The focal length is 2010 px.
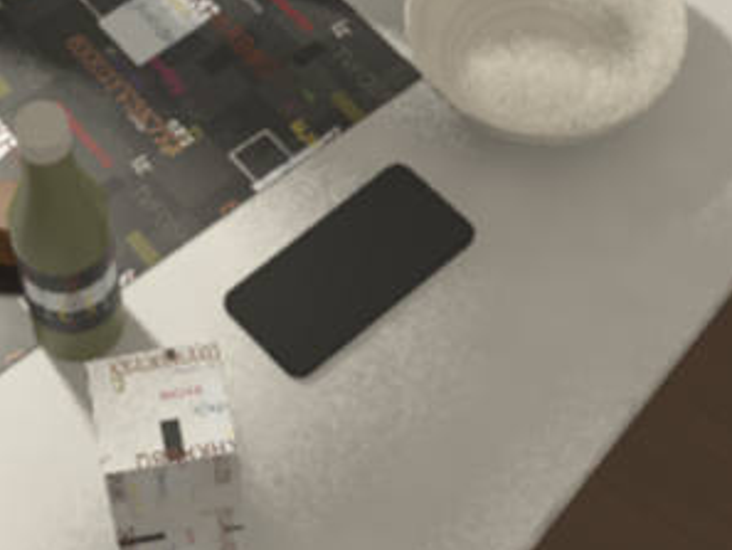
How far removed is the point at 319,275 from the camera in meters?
1.29

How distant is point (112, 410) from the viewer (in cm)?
103.0

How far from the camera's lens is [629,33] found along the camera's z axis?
4.500ft

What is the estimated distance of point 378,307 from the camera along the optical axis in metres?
1.28

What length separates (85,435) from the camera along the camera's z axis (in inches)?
48.79

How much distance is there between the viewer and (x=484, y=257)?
4.293 ft

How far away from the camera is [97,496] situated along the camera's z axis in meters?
1.22

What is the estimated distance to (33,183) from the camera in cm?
110.0
